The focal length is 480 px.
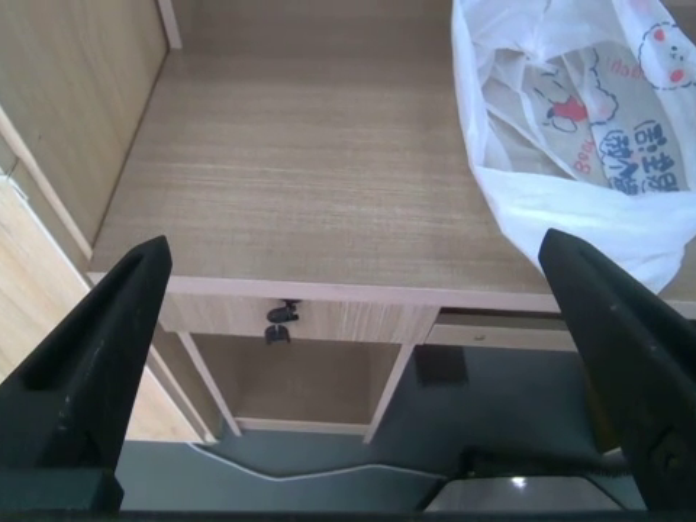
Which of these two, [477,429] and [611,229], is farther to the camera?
[477,429]

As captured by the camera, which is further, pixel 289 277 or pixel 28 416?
pixel 289 277

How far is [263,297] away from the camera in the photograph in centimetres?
42.2

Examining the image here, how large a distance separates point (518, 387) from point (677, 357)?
3.459 feet

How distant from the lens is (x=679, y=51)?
0.45 metres

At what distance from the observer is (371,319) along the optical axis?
468 millimetres

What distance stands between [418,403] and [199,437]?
46.0 centimetres

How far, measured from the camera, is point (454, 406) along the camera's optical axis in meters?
1.03

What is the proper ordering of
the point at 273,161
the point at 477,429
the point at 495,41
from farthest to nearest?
the point at 477,429 > the point at 495,41 > the point at 273,161

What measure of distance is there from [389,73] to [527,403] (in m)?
0.80

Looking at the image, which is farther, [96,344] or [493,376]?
[493,376]

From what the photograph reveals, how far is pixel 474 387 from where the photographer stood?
3.477ft

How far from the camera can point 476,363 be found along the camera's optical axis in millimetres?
1092

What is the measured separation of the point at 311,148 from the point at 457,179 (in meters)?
0.14

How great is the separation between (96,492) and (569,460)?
1.11 m

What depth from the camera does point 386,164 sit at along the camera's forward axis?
0.47 meters

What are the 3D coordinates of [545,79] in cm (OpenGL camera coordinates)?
(22.0, 20.4, -55.5)

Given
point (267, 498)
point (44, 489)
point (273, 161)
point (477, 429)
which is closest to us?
point (44, 489)

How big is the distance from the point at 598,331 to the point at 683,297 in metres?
0.38

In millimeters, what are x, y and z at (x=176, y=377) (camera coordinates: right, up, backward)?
(-241, -164, -646)

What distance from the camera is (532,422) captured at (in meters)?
1.03

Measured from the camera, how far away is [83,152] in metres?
0.36

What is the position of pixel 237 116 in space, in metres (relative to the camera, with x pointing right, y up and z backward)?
(-0.116, 0.150, -0.490)
